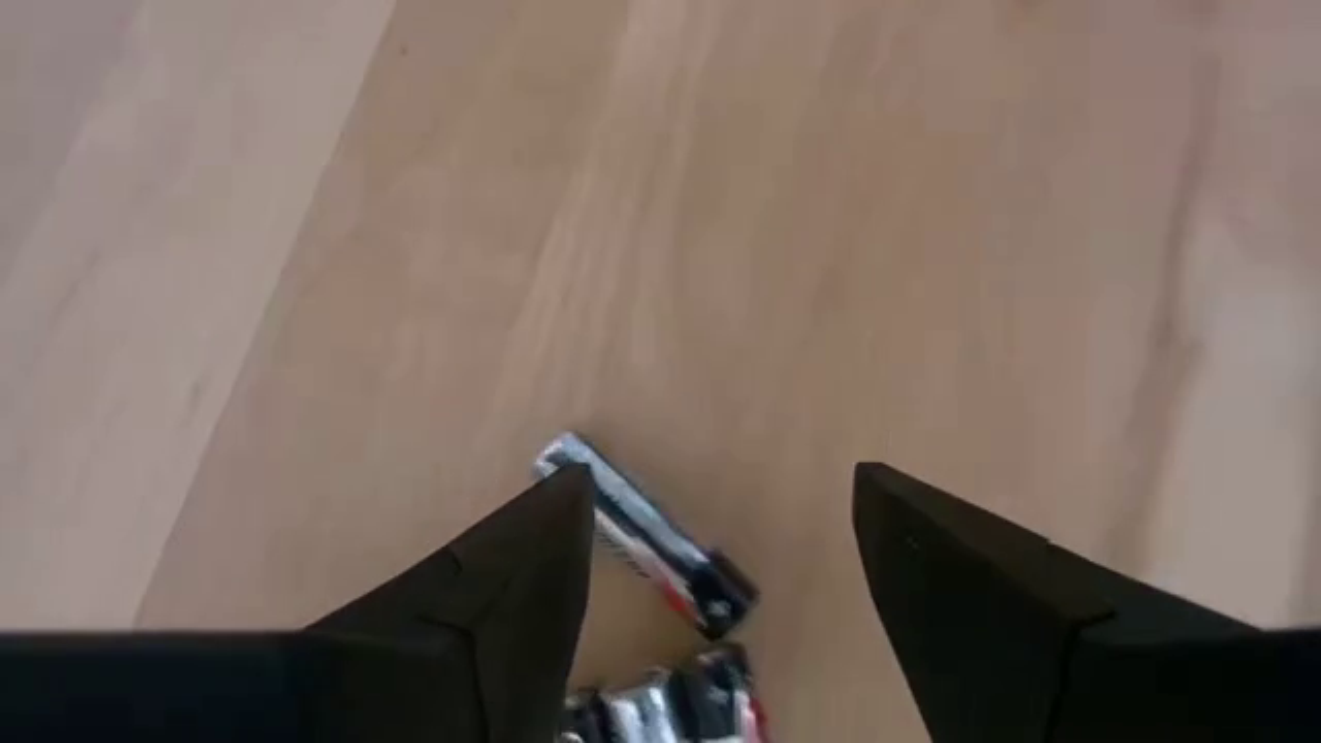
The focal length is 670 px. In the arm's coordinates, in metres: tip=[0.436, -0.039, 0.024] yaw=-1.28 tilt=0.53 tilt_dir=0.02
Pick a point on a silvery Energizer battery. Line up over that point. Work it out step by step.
Silvery Energizer battery: at (709, 589)
Where the gripper would land: (695, 492)
Error right in the image ~ 0.001 m
Error up in the image ~ -0.018 m
Image right, in the arm's axes = (cos(yaw), sin(yaw)) = (cos(-1.28), sin(-1.28)) = (0.287, -0.958)
Image up, in the arm's axes = (-sin(yaw), cos(yaw)) = (0.958, 0.287)
Move = error right * image right + error up * image up = 0.001 * (0.287, -0.958) + (-0.018) * (0.958, 0.287) = (-0.017, -0.006) m
New position = tip + move = (0.436, -0.039) + (-0.017, -0.006) = (0.419, -0.045) m
Distance to move = sqrt((-0.017)**2 + (-0.006)**2) = 0.018 m
Already lined up (within 0.02 m)? 0.018 < 0.02, so yes
